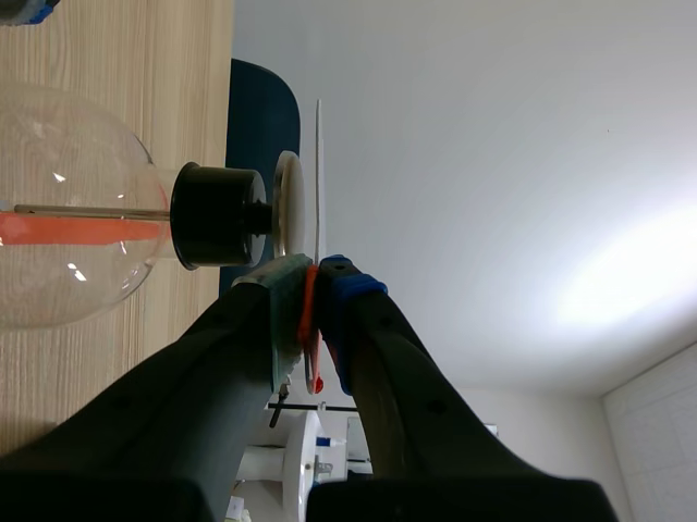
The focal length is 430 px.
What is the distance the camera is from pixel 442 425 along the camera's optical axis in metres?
0.063

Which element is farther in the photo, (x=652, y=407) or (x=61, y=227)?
(x=652, y=407)

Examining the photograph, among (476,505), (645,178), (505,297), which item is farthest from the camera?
(505,297)

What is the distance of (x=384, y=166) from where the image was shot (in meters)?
1.205

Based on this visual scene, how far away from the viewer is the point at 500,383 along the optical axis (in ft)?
7.849

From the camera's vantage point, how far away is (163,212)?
140mm

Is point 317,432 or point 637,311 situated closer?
point 637,311

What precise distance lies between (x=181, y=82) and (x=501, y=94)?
2.695 feet

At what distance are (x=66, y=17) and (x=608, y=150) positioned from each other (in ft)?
3.954

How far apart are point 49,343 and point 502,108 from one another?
1039 millimetres

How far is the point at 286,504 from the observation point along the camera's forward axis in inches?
80.20

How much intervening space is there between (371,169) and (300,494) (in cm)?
162.8

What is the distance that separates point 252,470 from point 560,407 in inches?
69.39

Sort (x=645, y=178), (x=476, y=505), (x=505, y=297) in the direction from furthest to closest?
(x=505, y=297) > (x=645, y=178) > (x=476, y=505)

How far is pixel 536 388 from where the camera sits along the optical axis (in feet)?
7.938

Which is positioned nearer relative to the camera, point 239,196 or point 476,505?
point 476,505

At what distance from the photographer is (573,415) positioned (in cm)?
242.4

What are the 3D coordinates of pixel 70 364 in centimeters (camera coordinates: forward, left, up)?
(27.1, 18.3, -6.9)

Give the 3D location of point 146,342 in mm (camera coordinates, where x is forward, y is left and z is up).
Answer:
(367, 181, -73)

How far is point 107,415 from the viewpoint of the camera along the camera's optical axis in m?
0.061

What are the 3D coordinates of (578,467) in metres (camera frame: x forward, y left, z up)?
(2.290, -1.219, -1.139)

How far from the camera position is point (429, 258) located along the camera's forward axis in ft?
5.009

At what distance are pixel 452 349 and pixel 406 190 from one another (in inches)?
43.61
